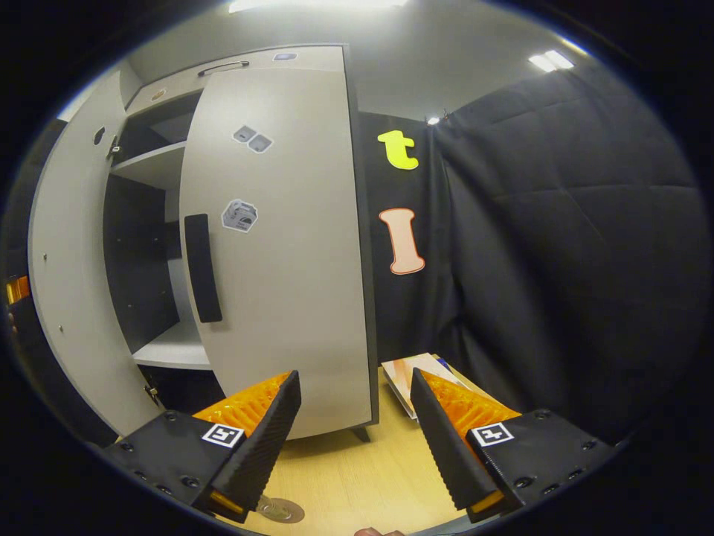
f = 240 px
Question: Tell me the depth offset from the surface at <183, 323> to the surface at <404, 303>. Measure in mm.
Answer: ~412 millimetres

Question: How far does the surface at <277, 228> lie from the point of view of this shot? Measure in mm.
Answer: ~306 millimetres

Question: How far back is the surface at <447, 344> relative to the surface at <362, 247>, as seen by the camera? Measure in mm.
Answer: ~684 millimetres

